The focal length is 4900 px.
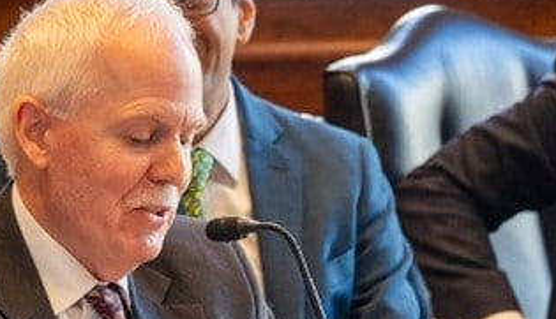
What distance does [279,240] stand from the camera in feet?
21.1

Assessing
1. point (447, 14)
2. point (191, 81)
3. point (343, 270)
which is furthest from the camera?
point (447, 14)

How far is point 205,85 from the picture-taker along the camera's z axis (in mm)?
6588

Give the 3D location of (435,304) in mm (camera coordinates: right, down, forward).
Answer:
(231, 213, 7201)

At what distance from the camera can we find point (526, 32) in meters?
9.60

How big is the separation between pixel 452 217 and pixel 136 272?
7.78 ft

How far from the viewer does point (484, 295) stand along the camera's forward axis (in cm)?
708

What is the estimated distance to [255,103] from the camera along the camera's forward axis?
22.1 ft

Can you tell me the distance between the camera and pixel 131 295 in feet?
15.9

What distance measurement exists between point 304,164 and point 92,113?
197 centimetres

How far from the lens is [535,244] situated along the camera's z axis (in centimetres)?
797

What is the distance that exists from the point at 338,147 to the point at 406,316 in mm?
253

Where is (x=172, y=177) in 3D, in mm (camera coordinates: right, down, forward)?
(-101, 17, 4675)

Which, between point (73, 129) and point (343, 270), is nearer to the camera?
point (73, 129)

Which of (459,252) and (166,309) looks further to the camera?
(459,252)

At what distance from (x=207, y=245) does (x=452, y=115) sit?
272 centimetres

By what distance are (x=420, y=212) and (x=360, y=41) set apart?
2167 millimetres

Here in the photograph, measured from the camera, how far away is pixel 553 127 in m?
7.40

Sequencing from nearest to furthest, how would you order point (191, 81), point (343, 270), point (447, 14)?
point (191, 81)
point (343, 270)
point (447, 14)

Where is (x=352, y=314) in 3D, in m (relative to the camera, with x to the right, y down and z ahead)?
(0.10, 0.21, 6.54)

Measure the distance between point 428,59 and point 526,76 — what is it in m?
0.53

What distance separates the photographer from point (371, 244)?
6602mm

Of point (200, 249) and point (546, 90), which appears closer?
point (200, 249)
